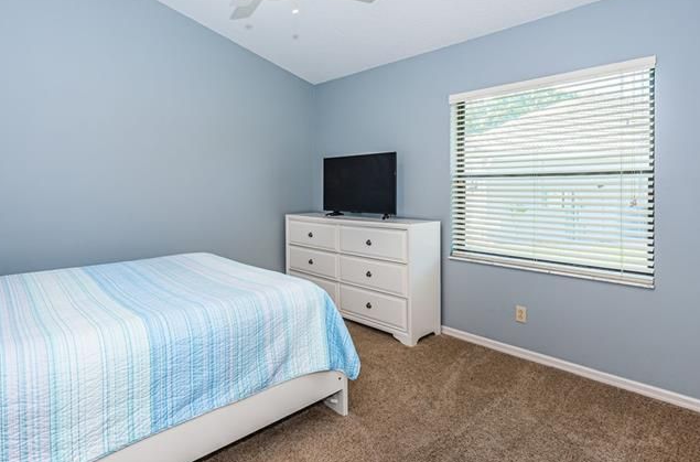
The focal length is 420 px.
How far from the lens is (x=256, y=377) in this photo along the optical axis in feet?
6.27

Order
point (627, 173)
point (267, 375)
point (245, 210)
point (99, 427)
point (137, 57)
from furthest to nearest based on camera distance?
point (245, 210)
point (137, 57)
point (627, 173)
point (267, 375)
point (99, 427)

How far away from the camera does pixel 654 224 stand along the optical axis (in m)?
2.47

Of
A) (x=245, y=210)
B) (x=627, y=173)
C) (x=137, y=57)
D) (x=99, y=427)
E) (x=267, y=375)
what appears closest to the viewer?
(x=99, y=427)

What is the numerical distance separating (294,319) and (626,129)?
217cm

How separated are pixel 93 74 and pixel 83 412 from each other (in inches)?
97.8

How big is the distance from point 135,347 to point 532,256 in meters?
2.51

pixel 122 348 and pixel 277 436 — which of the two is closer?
pixel 122 348

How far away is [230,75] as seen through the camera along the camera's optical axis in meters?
3.69

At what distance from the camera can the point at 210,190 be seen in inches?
145

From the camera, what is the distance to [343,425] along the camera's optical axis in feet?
7.30

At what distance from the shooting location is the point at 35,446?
135cm

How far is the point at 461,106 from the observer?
328 cm

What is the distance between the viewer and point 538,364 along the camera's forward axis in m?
2.98

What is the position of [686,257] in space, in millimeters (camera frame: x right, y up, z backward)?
(1781, -118, -2396)

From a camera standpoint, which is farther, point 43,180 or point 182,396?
point 43,180

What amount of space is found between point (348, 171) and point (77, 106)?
2.24m

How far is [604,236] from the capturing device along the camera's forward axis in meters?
2.68

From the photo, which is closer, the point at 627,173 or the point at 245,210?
the point at 627,173

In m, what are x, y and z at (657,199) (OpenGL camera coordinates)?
(1.69, 0.20, -2.44)

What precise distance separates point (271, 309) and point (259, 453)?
64 cm

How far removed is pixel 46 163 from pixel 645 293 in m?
3.85

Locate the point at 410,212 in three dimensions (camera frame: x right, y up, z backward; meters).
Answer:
(0.51, 0.19, -3.71)
